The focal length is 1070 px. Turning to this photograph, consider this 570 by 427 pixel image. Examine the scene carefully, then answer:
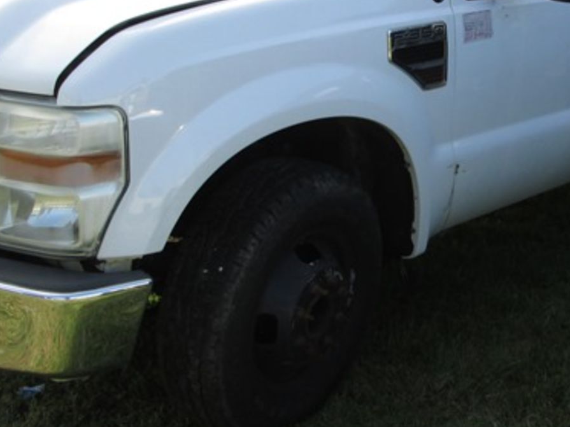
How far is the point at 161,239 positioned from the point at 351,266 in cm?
76

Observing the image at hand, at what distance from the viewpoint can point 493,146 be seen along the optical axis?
3.61 m

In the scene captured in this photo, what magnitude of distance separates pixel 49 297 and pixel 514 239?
285 centimetres

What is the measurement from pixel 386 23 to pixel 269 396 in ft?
3.69

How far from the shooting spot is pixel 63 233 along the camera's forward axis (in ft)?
8.54

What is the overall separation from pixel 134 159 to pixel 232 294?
480mm

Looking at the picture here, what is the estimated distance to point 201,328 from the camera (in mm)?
2853

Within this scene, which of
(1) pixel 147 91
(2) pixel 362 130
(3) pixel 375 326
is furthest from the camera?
(3) pixel 375 326

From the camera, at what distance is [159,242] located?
2656 mm

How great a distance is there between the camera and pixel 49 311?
2.57m

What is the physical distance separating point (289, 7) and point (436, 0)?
588mm

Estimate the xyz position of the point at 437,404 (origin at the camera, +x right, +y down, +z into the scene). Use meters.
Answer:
(0.49, 0.60, 3.44)

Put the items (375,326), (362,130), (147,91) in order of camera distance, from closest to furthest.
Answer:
(147,91), (362,130), (375,326)

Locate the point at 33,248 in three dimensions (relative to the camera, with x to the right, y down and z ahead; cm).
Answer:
(-60, 8, 264)

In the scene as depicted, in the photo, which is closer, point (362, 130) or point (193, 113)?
point (193, 113)

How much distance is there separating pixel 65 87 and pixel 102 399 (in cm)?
125

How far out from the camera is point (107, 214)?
259 cm

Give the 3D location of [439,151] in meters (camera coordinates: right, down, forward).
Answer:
(0.49, -0.20, 3.39)

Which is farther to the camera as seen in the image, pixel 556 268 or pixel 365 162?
pixel 556 268

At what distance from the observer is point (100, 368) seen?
2.72m

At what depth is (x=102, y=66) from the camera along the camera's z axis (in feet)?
8.29

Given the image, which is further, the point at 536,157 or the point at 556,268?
the point at 556,268

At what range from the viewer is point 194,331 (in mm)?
2859
